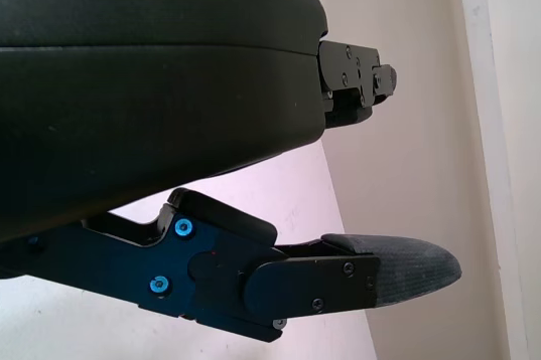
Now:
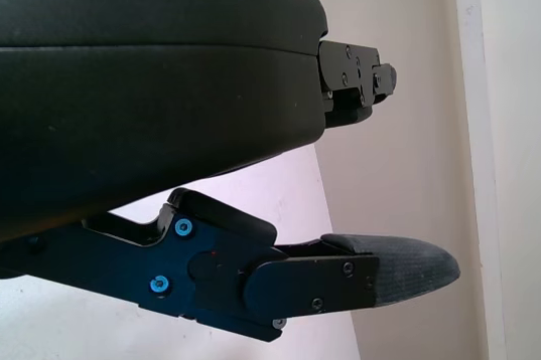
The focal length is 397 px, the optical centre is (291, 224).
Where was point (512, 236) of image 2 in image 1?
[529, 237]
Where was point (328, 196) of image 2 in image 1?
[340, 203]
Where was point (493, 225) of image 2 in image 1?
[509, 226]
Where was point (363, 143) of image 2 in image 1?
[373, 148]
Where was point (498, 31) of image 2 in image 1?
[506, 30]
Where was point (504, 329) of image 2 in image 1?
[525, 332]
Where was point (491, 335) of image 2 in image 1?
[512, 338]
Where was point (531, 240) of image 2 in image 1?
out of view
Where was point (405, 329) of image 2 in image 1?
[423, 334]
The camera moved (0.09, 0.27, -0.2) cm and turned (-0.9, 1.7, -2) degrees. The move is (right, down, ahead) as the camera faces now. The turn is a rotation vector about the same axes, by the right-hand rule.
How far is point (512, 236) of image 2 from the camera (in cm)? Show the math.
In image 1: (529, 237)
Lens distortion: small
With the camera's turn undone = (529, 237) rotated by (0.9, -1.7, 2) degrees = (513, 239)
Parallax in y = 239 - 236 = 3 px, too small to triangulate
Estimated depth: about 58.1 cm
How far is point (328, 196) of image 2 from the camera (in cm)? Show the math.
In image 1: (340, 203)
Lens distortion: small
With the camera's turn undone = (340, 203) rotated by (0.9, -1.7, 2) degrees = (329, 198)
Parallax in y = 198 - 196 = 2 px, too small to triangulate
Estimated depth: about 63.0 cm
